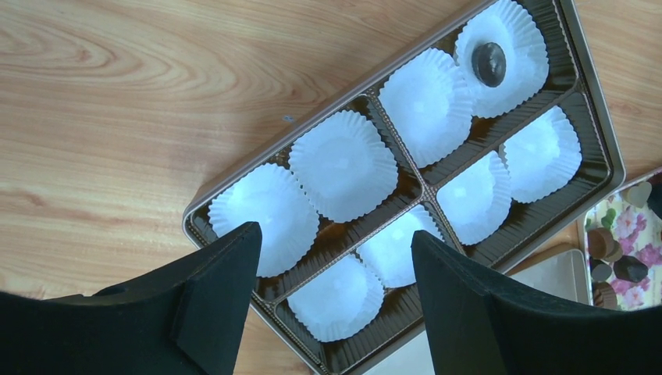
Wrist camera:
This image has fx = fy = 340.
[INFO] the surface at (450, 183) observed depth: 32 cm
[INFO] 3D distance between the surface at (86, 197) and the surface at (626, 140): 52 cm
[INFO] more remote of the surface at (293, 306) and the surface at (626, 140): the surface at (626, 140)
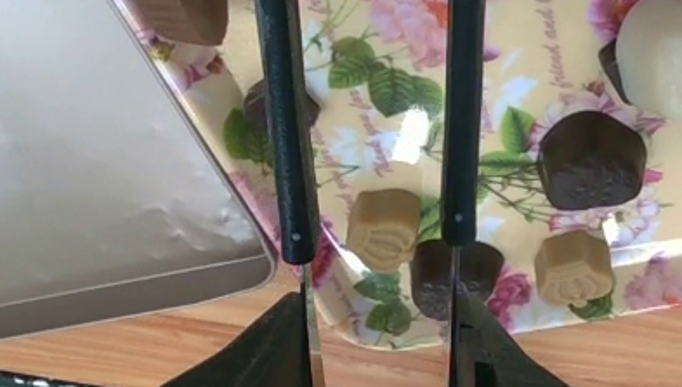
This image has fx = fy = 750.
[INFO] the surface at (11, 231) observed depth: 28 cm
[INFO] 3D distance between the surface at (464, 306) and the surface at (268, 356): 4 cm
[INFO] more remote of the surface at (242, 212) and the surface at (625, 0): the surface at (242, 212)
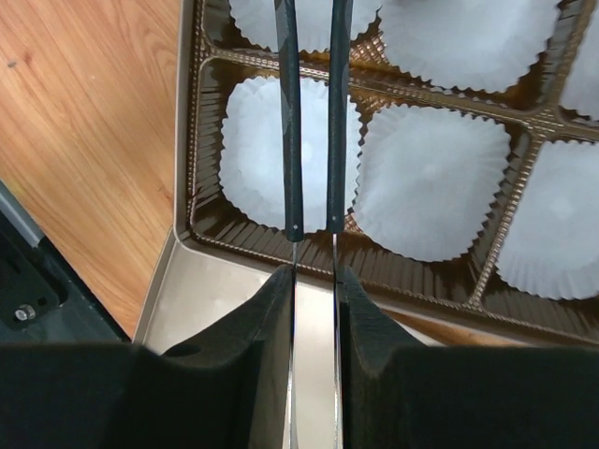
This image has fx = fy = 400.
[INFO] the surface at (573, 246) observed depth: 21 cm
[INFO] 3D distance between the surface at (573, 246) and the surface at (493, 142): 8 cm
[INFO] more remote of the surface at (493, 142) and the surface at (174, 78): the surface at (174, 78)
